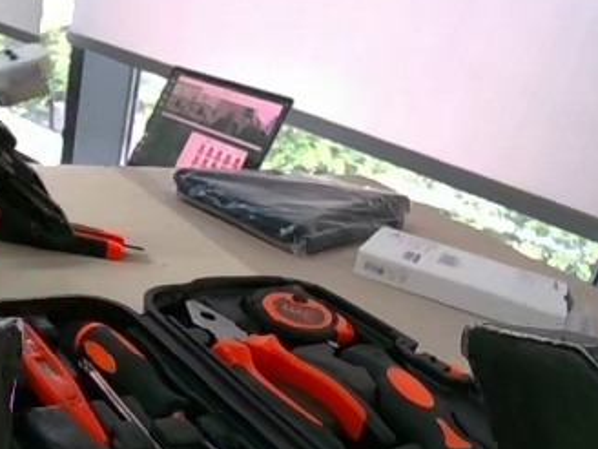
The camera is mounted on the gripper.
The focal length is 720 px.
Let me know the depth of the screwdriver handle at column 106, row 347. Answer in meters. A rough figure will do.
0.36 metres.

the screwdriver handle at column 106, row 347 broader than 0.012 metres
Yes.

